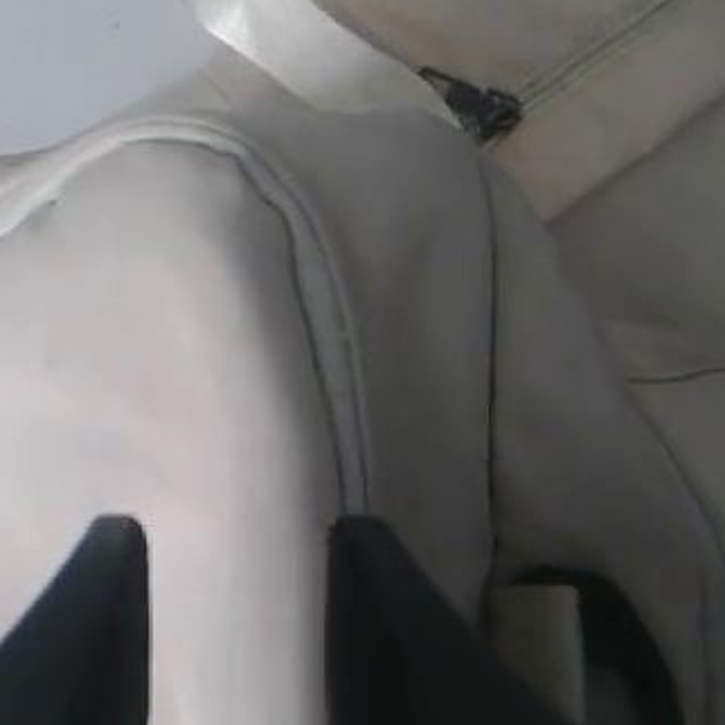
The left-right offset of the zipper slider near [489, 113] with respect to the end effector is 7.9 cm to the right.
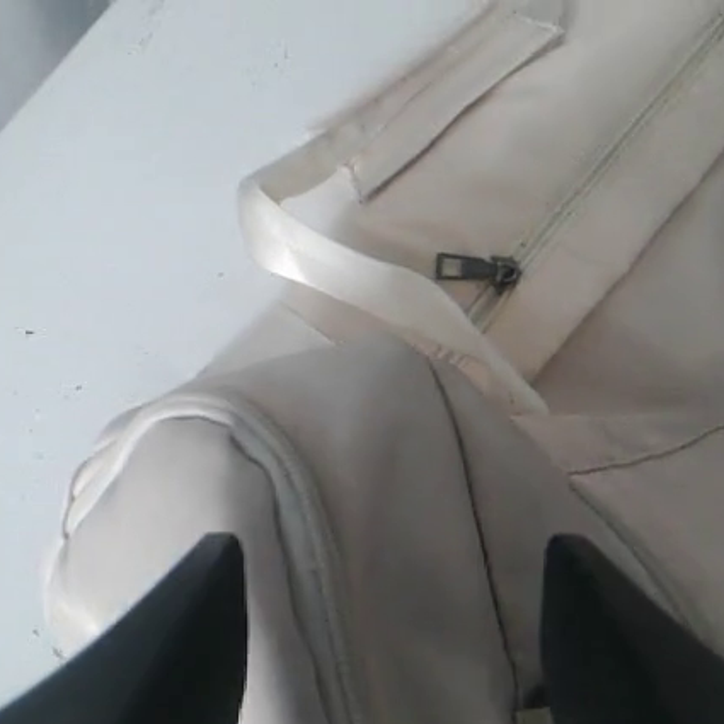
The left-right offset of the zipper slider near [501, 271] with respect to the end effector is 4.4 cm to the right.
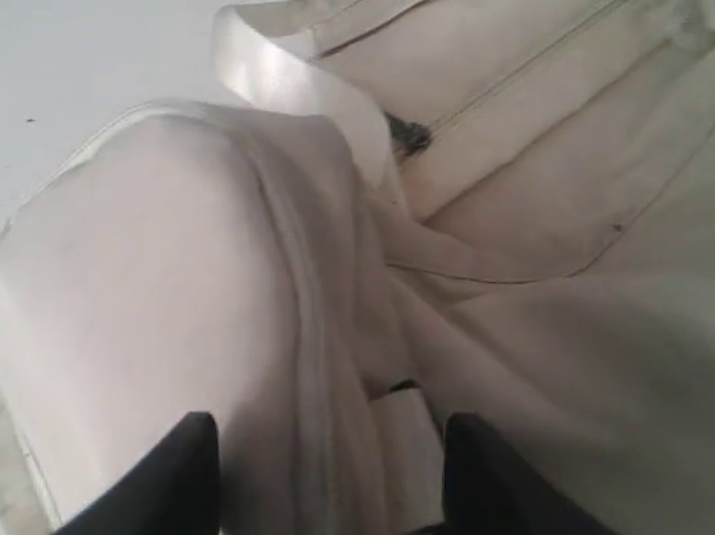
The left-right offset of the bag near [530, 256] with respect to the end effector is 8.6 cm to the right.
